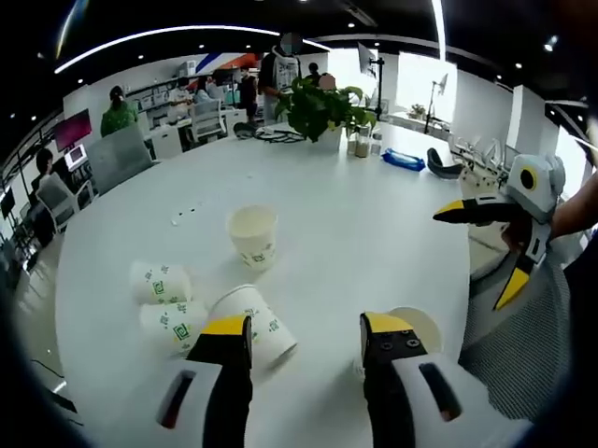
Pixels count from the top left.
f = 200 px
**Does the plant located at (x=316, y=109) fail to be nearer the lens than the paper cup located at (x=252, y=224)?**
Yes

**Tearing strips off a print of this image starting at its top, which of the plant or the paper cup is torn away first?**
The plant

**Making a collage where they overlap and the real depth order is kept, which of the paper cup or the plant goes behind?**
The plant

